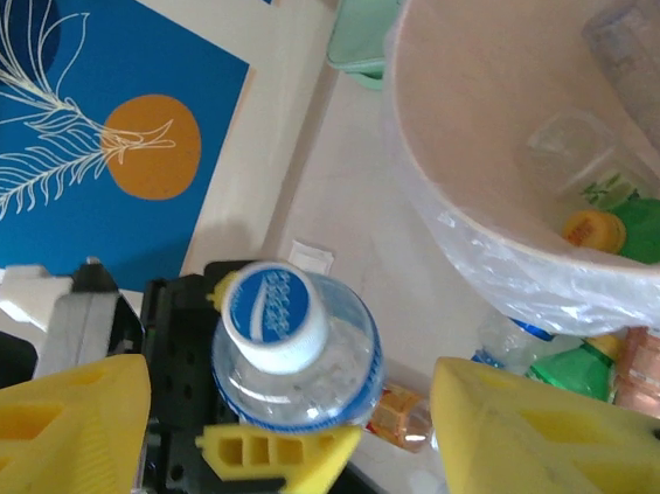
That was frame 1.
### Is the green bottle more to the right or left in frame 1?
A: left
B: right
B

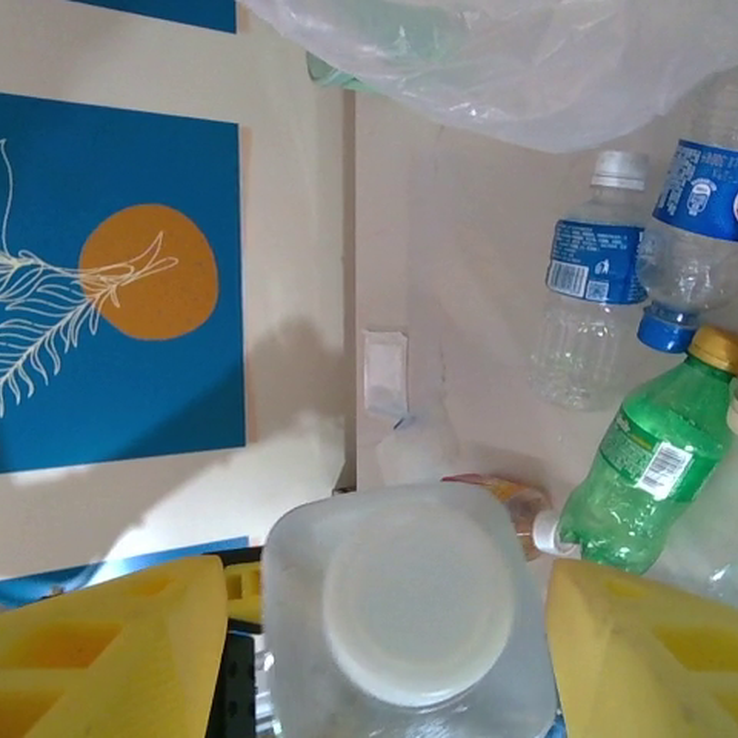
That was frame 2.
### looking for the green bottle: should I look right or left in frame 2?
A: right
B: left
A

